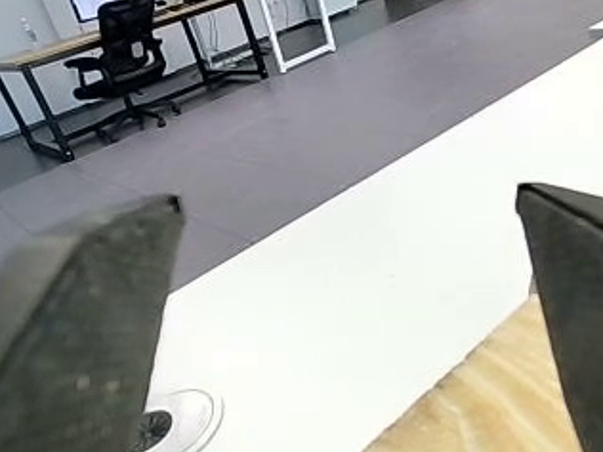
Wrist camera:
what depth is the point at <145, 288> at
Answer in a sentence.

The range from the camera to the point at <145, 288> is 8.5 cm.

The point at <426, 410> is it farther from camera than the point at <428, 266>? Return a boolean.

False

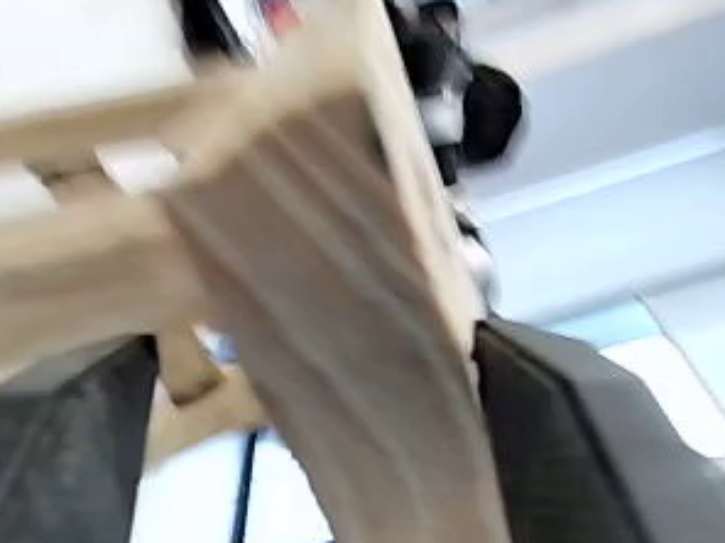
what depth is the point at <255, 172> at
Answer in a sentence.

The range from the camera to the point at <255, 172> is 8.2 cm.

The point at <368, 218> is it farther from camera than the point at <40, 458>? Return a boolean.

True

